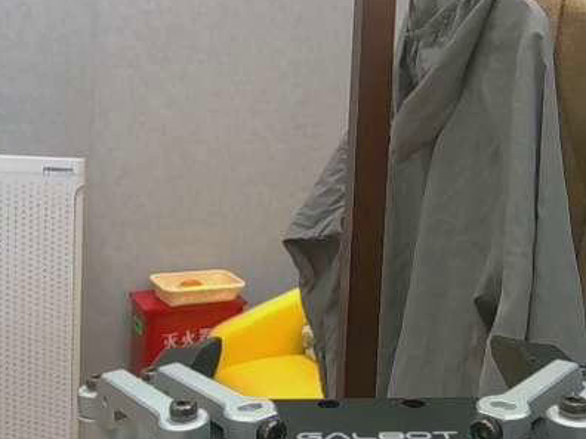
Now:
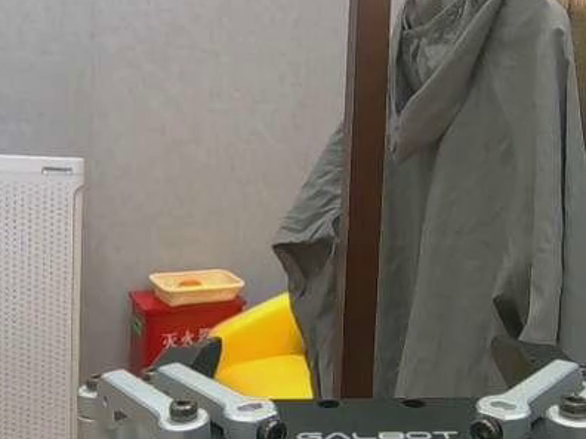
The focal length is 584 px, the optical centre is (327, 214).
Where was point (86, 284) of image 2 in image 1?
[87, 284]
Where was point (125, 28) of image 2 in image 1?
[125, 28]
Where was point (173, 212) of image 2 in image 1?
[174, 212]
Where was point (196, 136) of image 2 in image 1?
[196, 136]
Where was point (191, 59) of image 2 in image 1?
[192, 60]
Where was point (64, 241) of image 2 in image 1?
[65, 241]
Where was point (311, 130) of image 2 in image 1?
[311, 131]
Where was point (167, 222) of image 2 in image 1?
[168, 222]
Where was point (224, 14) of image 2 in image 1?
[224, 14]
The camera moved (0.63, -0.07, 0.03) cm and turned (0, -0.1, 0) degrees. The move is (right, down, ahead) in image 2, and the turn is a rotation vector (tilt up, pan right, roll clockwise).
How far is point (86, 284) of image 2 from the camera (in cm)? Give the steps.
In image 1: (87, 284)
Lens distortion: small
Without the rotation = (87, 284) rotated by (0, 0.1, 0) degrees = (88, 284)
Shift in x = 88 - 86 = 2 px, too small to triangulate
Depth: about 191.4 cm
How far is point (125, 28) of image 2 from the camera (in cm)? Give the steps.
In image 1: (125, 28)
Lens distortion: small
Without the rotation = (125, 28) rotated by (0, 0.1, 0) degrees = (126, 28)
Shift in x = 126 - 125 = 1 px, too small to triangulate
Depth: about 188.7 cm
